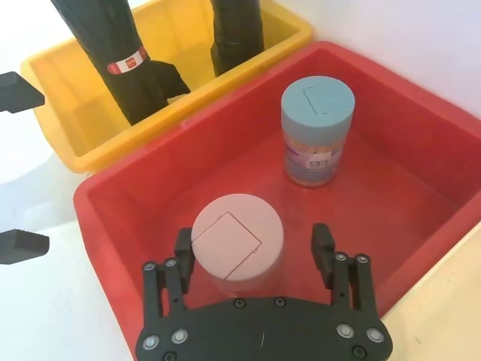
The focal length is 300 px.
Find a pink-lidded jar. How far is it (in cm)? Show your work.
Pixel: (237, 244)
Edge pixels: (192, 245), (282, 245)
Size in pixels = 282 − 192 = 90 px
Actual size ≈ 4.8 cm
Depth = focal length × actual size ÷ size in pixels = 300 × 4.8 ÷ 90 = 16.0 cm
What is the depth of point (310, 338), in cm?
9.7
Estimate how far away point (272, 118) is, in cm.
27.0
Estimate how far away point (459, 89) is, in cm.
19.4
